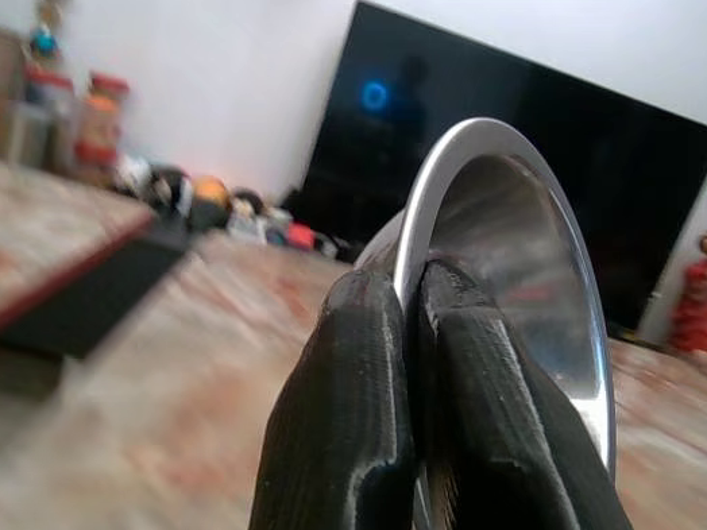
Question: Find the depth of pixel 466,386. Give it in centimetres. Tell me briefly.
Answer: The estimated depth of pixel 466,386 from the camera is 6 cm.

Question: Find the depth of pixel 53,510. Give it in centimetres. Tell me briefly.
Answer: The estimated depth of pixel 53,510 from the camera is 27 cm.

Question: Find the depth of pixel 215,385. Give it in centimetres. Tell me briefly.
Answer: The estimated depth of pixel 215,385 from the camera is 44 cm.

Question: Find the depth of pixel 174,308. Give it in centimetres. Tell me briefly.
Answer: The estimated depth of pixel 174,308 from the camera is 55 cm.

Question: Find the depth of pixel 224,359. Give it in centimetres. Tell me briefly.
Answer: The estimated depth of pixel 224,359 from the camera is 48 cm.

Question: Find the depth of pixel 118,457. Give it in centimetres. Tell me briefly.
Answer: The estimated depth of pixel 118,457 from the camera is 32 cm.

